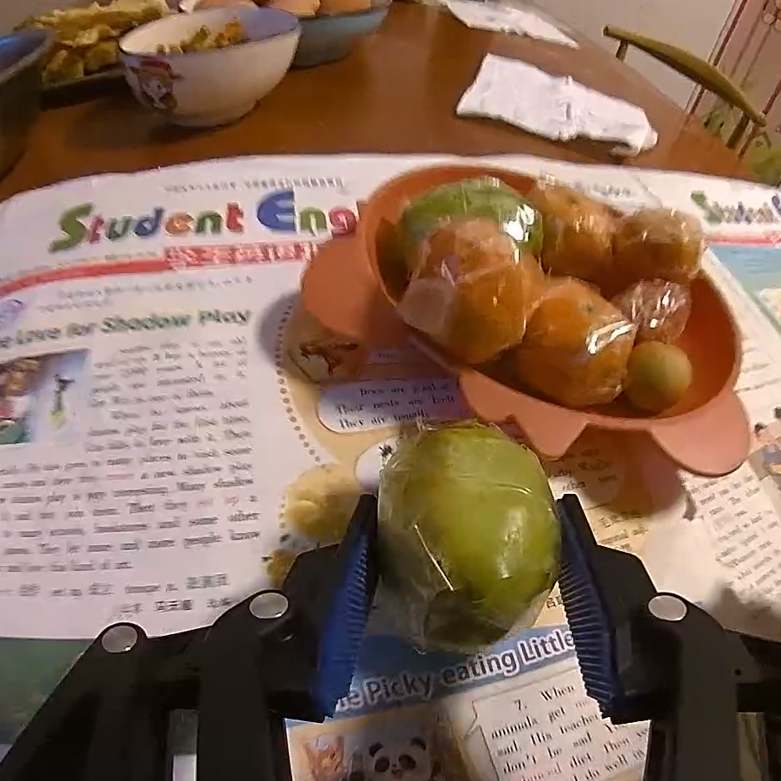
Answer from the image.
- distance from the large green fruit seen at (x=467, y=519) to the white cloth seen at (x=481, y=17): 69.8 centimeters
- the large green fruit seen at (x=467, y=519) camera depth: 9.4 centimeters
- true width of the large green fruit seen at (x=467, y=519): 3.7 centimeters
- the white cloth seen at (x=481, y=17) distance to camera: 55.6 centimeters
